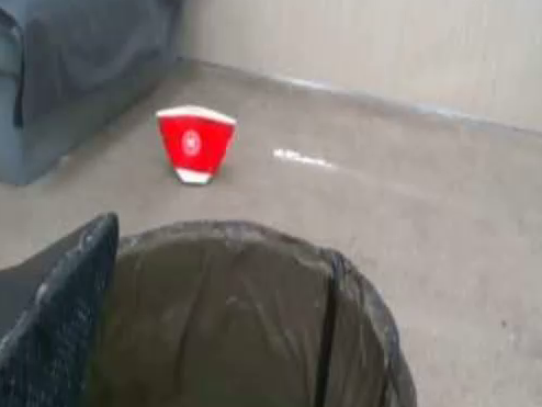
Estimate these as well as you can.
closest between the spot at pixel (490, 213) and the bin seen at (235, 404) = bin seen at (235, 404)
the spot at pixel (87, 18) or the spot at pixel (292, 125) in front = spot at pixel (87, 18)
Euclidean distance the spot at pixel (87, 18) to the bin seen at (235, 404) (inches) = 28.5
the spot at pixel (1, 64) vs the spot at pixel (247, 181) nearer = spot at pixel (1, 64)
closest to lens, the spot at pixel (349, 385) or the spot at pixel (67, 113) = spot at pixel (349, 385)
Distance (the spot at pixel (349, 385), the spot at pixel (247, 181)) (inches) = 28.2
